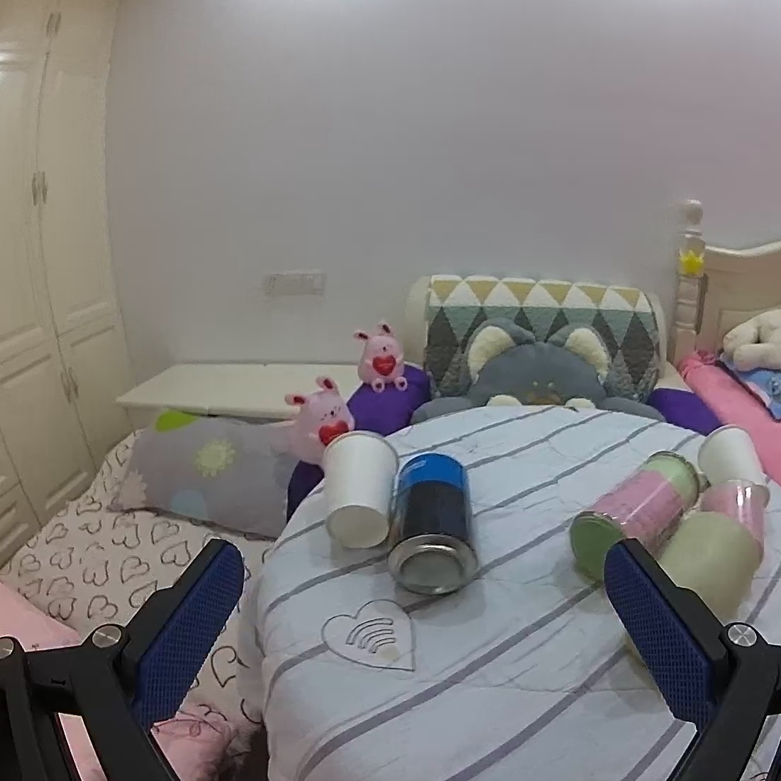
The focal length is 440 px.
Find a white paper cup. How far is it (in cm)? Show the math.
Location: (361, 463)
Edges: (324, 489), (393, 489)
Span in the image = 393 - 324 = 69 px
Actual span ≈ 5.8 cm
Distance = focal length * actual span / span in the image = 440 * 5.8 / 69 = 37.0 cm
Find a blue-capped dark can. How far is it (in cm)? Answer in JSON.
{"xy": [432, 559], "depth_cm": 29.4}
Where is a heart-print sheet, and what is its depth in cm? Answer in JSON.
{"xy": [93, 565], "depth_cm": 83.3}
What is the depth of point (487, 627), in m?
0.28
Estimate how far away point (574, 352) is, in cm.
104.9
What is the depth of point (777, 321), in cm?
97.8
